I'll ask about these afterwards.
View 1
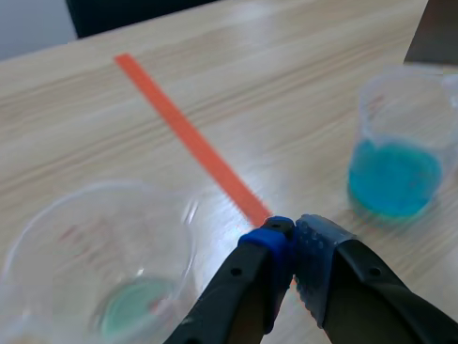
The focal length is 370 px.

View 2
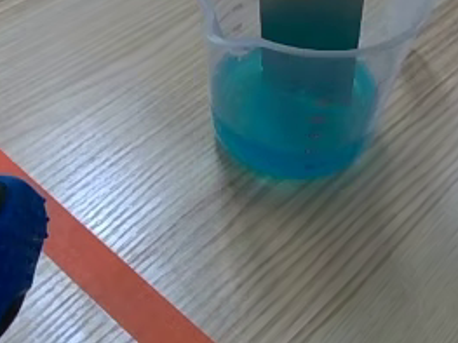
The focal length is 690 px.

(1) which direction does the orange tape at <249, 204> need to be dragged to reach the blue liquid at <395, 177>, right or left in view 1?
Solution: Right.
